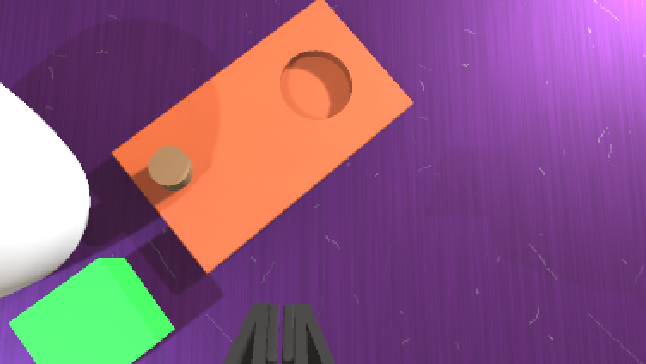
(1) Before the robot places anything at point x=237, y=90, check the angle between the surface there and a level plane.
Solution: 0°
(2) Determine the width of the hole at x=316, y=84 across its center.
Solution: 3.3 cm
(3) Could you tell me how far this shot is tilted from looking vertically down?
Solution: 11°
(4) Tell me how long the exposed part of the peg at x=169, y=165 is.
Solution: 1.4 cm
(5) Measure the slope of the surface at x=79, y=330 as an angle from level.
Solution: 0°
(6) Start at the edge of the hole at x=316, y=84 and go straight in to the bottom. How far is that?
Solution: 0.7 cm
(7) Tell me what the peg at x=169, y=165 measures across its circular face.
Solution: 1.6 cm
